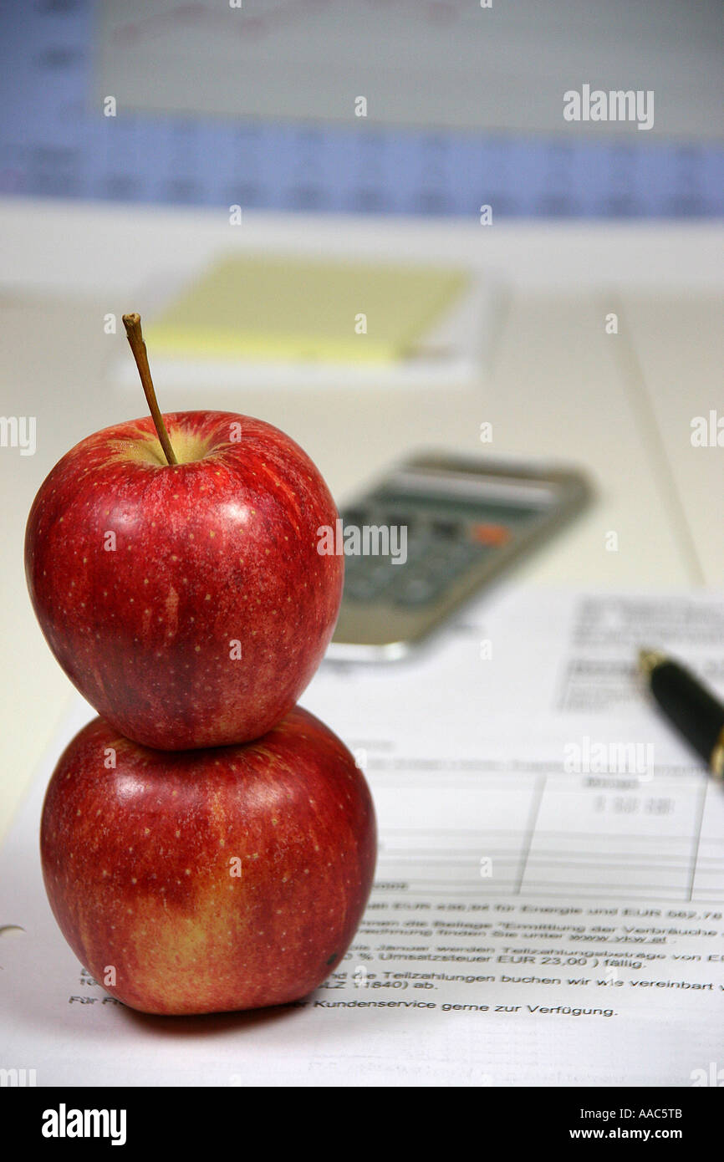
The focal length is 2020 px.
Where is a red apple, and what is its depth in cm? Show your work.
Location: (186, 577)
Opposite edges: (165, 416), (211, 744)
Span in the image = √((211 - 165)² + (744 - 416)²) = 331 px
Actual span ≈ 6.6 cm
Depth = focal length · actual span / span in the image = 2020 · 6.6 / 331 = 40.3 cm
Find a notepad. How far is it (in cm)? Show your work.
Location: (306, 312)
Opposite edges: (150, 321), (459, 295)
Span in the image = √((459 - 150)² + (321 - 295)²) = 310 px
Actual span ≈ 13.6 cm
Depth = focal length · actual span / span in the image = 2020 · 13.6 / 310 = 88.6 cm
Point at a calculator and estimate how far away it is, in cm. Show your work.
Location: (438, 542)
Opposite edges: (327, 652), (559, 466)
Span in the image = √((559 - 327)² + (652 - 466)²) = 297 px
Actual span ≈ 9.6 cm
Depth = focal length · actual span / span in the image = 2020 · 9.6 / 297 = 65.3 cm
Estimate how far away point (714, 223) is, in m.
1.025
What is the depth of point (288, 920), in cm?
41.4
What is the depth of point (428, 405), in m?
0.815
